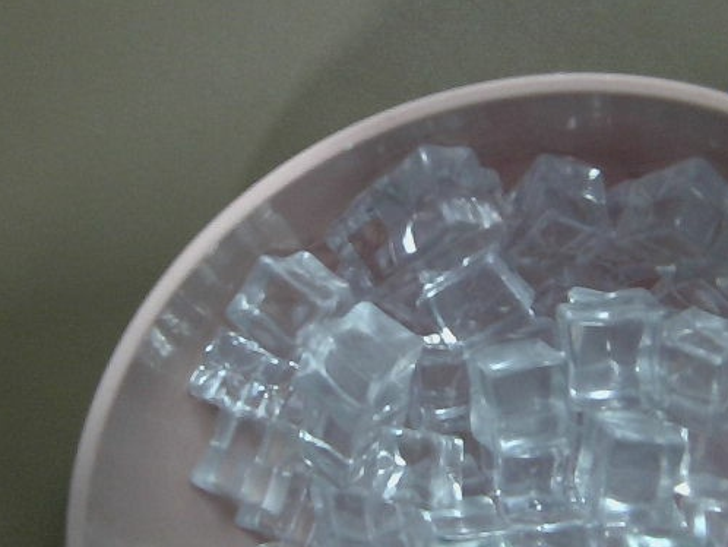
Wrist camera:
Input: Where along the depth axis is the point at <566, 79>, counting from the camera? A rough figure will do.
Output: approx. 0.12 meters
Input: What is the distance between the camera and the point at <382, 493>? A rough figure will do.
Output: approx. 0.18 meters
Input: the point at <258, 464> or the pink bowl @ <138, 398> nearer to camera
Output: the pink bowl @ <138, 398>
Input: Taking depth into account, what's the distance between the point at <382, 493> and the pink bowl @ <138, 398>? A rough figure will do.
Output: approx. 0.07 meters
